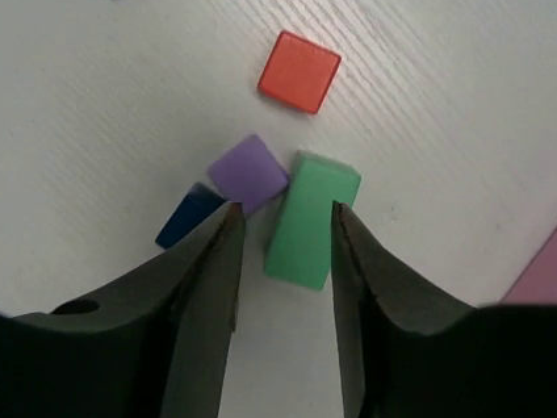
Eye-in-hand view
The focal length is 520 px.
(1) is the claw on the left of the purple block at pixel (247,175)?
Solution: No
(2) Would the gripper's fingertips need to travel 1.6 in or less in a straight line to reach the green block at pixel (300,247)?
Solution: No
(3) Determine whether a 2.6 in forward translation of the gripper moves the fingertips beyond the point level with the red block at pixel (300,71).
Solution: No
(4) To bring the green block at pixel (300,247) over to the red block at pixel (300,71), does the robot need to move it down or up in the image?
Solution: Up
